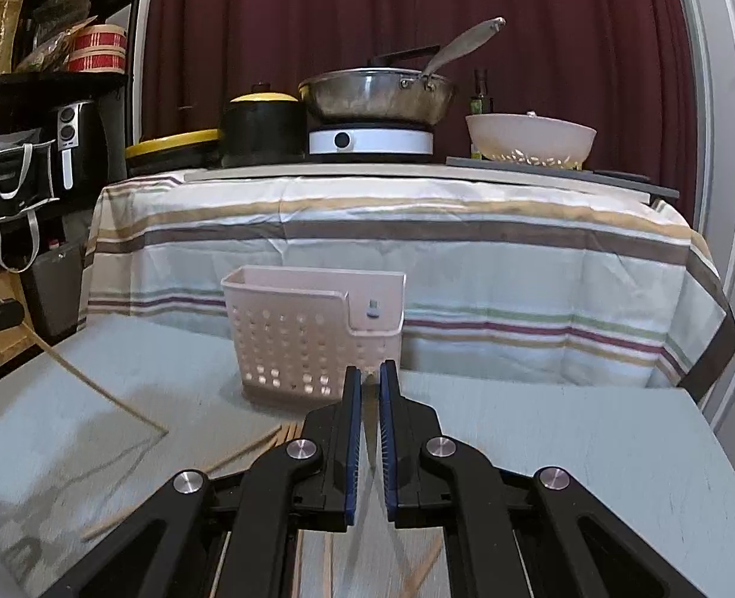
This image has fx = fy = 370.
Estimate the distance between the camera and the grey table at <574, 440>. (Unit: metres) Format: JSON Answer: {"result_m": 0.325}
how much further is the surface at <458, 292> than the surface at <308, 482> from the cam
(Unit: metres) Format: JSON Answer: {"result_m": 0.438}
From the camera, how far is the surface at <526, 417>, in metres? Format: JSON Answer: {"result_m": 0.369}
